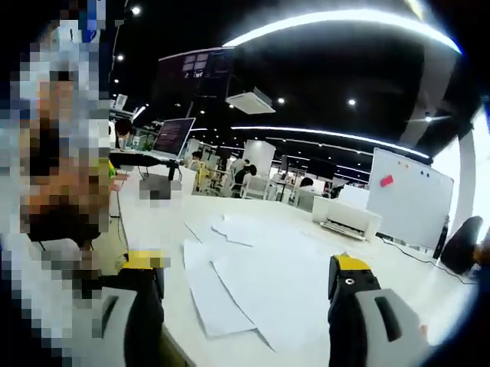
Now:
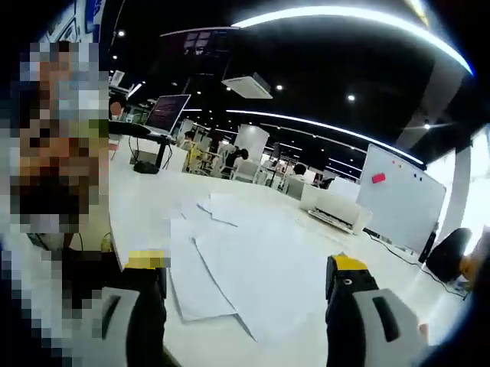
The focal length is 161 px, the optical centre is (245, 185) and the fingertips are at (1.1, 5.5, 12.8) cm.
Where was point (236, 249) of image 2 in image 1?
[252, 269]
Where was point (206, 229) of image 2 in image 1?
[222, 252]
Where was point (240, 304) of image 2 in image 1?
[258, 319]
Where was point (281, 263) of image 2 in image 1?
[295, 278]
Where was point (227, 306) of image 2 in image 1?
[247, 322]
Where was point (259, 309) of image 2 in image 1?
[276, 322]
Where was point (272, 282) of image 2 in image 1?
[287, 297]
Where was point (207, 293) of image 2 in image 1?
[228, 311]
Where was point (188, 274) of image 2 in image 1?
[209, 296]
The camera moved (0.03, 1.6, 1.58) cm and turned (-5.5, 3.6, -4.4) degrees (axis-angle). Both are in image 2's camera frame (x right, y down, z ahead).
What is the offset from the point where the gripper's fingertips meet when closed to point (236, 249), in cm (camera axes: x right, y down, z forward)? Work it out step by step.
Match in image 1: (252, 269)
Lens distortion: small
Without the rotation = (252, 269) rotated by (5.5, -3.6, 4.4) degrees = (236, 250)
Disparity in y = 250 − 249 = 1 px, too small to triangulate
Estimated depth ≈ 27.1 cm
Right of the camera ≈ -1.7 cm
Down from the camera ≈ 11.5 cm
Offset = (right, down, depth) − fingertips = (-1.7, 11.5, 27.1) − (1.1, 5.5, 12.8) = (-2.8, 6.0, 14.3) cm
Between the fingers? no
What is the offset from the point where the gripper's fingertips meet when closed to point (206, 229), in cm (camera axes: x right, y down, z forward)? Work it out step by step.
Match in image 1: (222, 252)
Lens distortion: small
Without the rotation = (222, 252) rotated by (5.5, -3.6, 4.4) degrees = (208, 233)
Disparity in y = 233 − 229 = 4 px, too small to triangulate
Estimated depth ≈ 30.5 cm
Right of the camera ≈ -7.9 cm
Down from the camera ≈ 8.8 cm
Offset = (right, down, depth) − fingertips = (-7.9, 8.8, 30.5) − (1.1, 5.5, 12.8) = (-9.0, 3.3, 17.7) cm
Between the fingers? no
